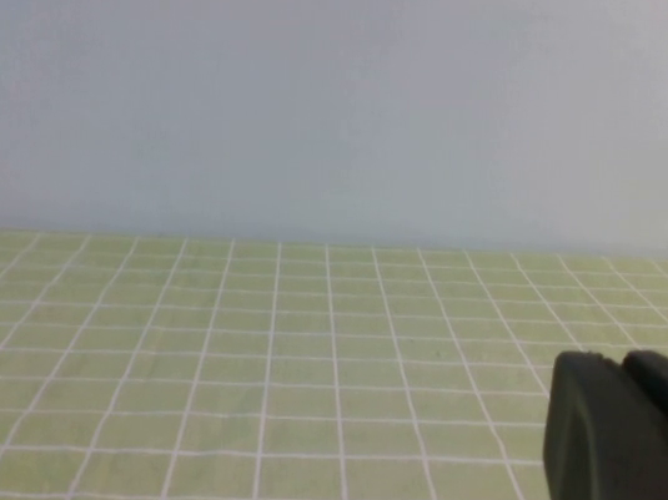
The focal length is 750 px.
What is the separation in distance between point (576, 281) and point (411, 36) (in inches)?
11.89

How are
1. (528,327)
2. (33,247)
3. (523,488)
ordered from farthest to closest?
(33,247) → (528,327) → (523,488)

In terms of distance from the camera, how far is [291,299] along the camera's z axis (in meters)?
0.71

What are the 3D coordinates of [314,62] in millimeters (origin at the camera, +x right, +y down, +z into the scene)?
(-21, -192, 774)

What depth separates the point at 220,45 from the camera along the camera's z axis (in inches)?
30.17

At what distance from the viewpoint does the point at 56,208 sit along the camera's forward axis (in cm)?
84.4

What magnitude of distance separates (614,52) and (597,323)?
28.6 centimetres

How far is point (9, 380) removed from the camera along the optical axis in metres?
0.55

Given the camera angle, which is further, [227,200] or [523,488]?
[227,200]

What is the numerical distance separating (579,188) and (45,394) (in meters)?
0.58

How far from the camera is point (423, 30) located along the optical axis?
30.01 inches

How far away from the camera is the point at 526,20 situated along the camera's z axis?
760mm

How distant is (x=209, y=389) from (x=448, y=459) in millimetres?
179

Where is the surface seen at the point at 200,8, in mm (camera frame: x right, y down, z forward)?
(-133, -241, 752)

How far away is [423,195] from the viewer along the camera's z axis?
2.735ft

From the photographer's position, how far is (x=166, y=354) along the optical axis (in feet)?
1.95

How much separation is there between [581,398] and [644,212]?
2.650 ft

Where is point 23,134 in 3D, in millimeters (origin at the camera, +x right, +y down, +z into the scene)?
(-332, -124, 806)

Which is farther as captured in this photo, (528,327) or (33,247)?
(33,247)

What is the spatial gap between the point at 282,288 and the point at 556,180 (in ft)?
1.07

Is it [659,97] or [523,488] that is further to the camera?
[659,97]

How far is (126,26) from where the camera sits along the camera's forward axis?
759mm

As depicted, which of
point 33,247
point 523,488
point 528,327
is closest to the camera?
point 523,488
